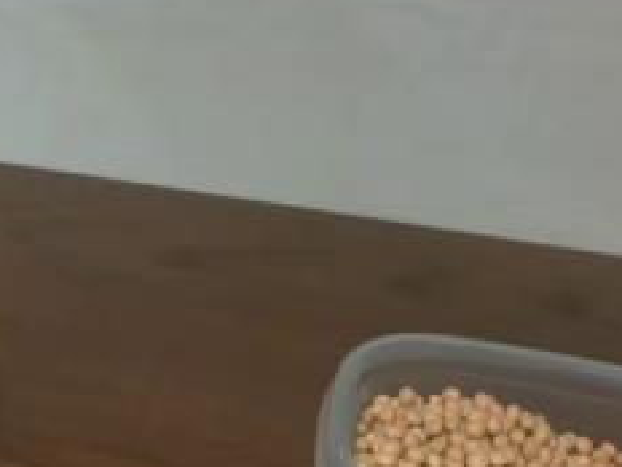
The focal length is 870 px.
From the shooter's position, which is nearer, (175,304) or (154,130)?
(175,304)

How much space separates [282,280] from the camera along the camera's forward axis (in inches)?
20.64

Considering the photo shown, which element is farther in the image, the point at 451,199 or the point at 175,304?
the point at 451,199

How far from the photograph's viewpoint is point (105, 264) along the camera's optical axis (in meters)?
0.515

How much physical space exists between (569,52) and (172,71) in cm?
24.0

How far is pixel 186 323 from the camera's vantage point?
18.36 inches

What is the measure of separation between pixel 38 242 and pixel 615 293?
0.345 metres

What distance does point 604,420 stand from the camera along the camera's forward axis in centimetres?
33.6

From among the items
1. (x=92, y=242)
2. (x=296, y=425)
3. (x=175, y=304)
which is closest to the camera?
(x=296, y=425)

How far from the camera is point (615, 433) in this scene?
333 millimetres

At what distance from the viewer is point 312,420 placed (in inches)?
15.97

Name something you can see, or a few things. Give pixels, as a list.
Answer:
- clear container (374, 385)

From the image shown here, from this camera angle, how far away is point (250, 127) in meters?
0.599

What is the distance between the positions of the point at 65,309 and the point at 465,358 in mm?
224

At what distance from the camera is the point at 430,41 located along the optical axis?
567 millimetres

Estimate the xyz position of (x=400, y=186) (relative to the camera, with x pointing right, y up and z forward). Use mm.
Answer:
(55, 30, 606)

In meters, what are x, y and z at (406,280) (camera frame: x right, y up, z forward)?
(0.053, -0.029, 0.543)

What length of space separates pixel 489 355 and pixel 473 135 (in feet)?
0.883
